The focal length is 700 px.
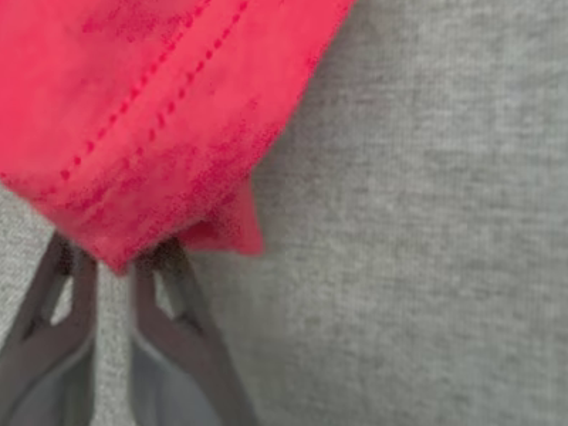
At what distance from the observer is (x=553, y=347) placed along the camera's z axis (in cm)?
8.6

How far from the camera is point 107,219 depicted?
8.5 cm

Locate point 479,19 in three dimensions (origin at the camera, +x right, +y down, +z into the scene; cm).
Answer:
(2.4, -2.4, 9.5)

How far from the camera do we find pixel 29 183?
8.2 centimetres

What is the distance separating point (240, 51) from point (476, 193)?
0.107 ft

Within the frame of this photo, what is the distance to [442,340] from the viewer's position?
3.55 inches

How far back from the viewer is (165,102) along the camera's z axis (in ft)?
0.271

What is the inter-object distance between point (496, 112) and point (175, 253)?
43 millimetres

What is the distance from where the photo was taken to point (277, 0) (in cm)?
8.8

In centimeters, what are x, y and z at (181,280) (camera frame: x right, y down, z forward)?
(-1.3, 0.8, 8.6)

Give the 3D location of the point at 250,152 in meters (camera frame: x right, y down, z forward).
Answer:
(-0.004, -0.007, 0.086)

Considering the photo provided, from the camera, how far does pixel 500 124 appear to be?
9.2 cm

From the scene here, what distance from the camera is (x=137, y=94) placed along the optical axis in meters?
0.082

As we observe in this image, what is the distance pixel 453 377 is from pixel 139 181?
0.140 feet

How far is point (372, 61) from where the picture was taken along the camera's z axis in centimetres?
9.8
